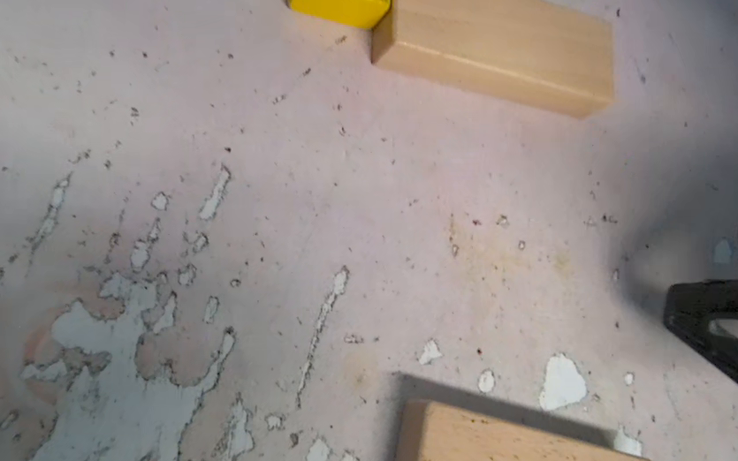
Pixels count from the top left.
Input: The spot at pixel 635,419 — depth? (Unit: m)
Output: Somewhere near 0.226 metres.
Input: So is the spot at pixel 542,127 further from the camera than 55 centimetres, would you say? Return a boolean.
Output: false
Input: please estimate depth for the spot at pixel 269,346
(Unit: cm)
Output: Around 16.7 centimetres.
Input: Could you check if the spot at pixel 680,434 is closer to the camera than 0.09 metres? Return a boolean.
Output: false
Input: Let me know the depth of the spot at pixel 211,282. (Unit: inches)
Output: 6.4 inches.
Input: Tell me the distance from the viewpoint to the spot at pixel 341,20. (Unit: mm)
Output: Estimated at 198 millimetres.
